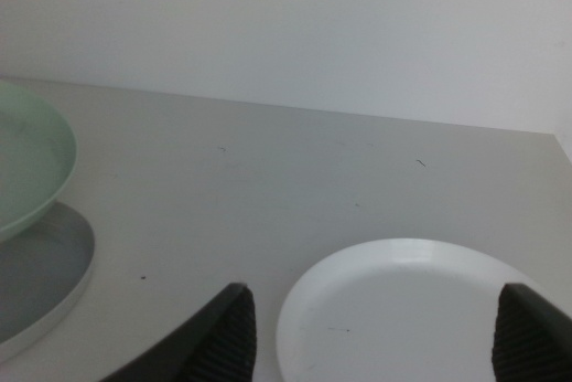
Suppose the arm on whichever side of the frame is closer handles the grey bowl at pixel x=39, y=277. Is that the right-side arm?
no

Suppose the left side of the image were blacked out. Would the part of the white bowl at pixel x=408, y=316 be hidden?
no

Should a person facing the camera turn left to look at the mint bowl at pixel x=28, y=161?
no

